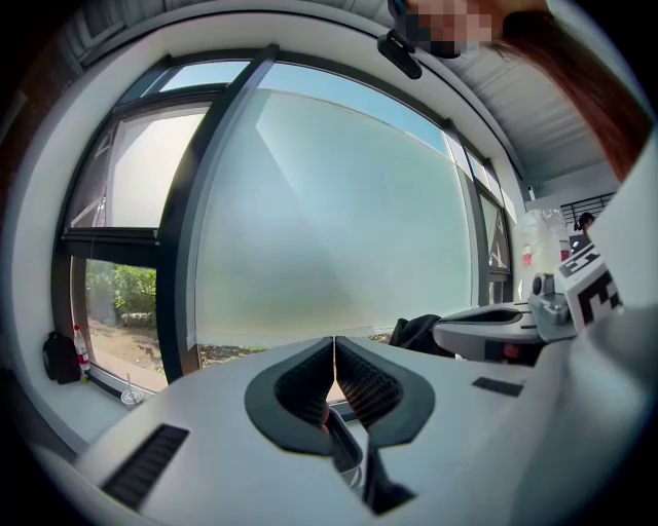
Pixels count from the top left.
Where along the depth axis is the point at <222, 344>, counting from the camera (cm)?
I'd say 43.7 centimetres.

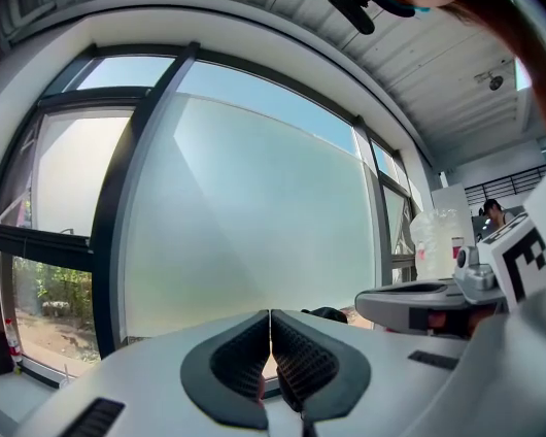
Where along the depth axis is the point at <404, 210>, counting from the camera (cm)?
I'd say 164.0 centimetres.

